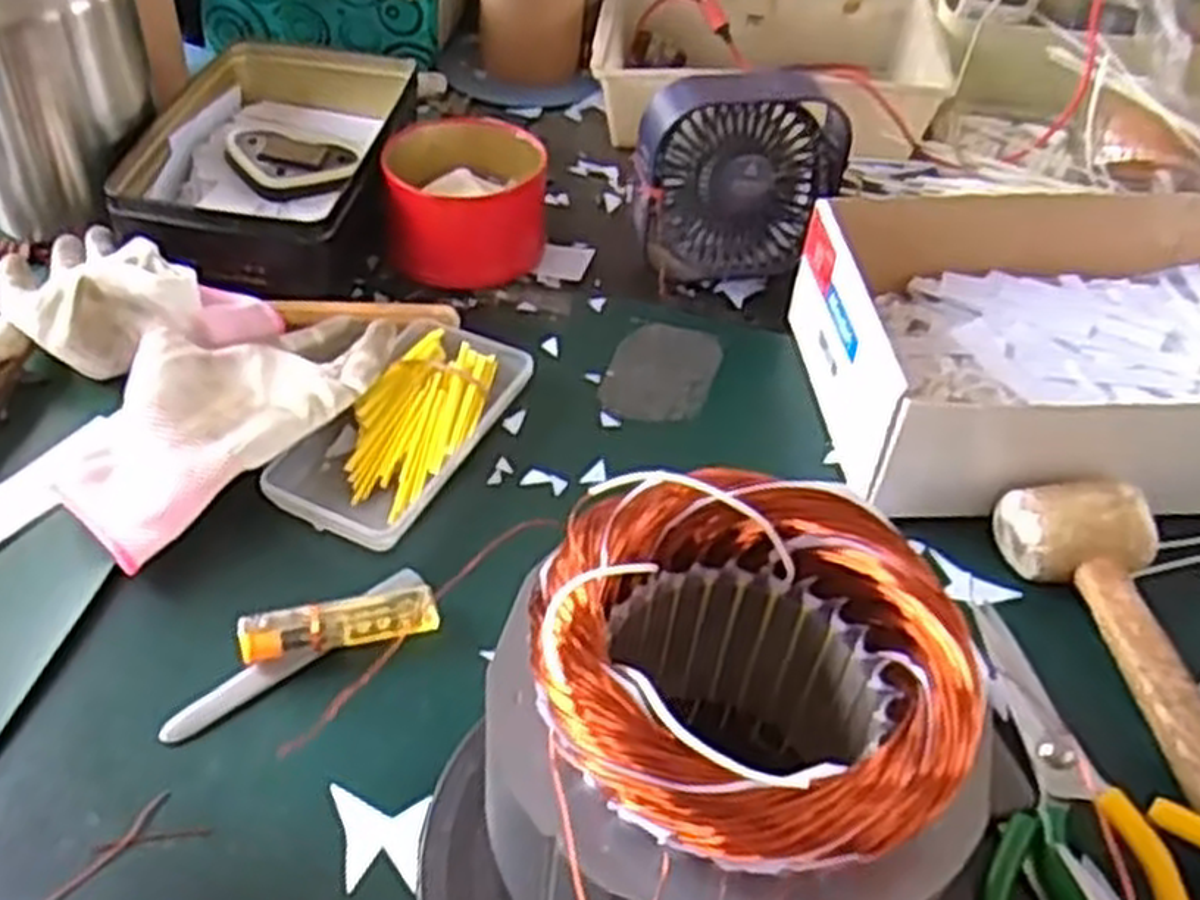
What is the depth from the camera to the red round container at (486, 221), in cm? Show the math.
Opposite edges: (464, 116), (464, 290)
Physical size parallel to the image plane ≈ 11.0 cm
Size in the image = 290 − 116 = 174 px
Focal length ≈ 1090 px
Depth = focal length × physical size / size in the image = 1090 × 11.0 / 174 = 68.9 cm
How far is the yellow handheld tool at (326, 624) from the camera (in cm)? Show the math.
Opposite edges: (236, 641), (437, 607)
Physical size parallel to the image plane ≈ 9.1 cm
Size in the image = √((437 − 236)² + (641 − 607)²) = 204 px
Depth = focal length × physical size / size in the image = 1090 × 9.1 / 204 = 48.6 cm
